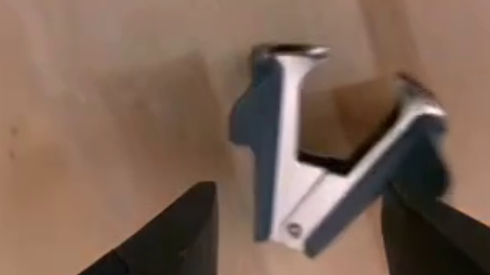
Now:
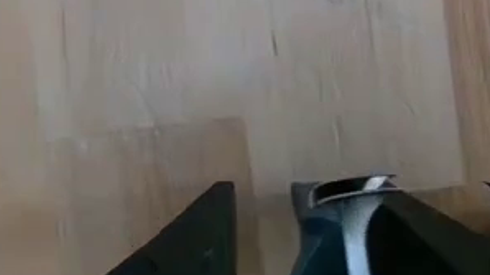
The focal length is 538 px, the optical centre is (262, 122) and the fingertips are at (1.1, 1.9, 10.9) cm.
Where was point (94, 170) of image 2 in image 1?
[91, 113]
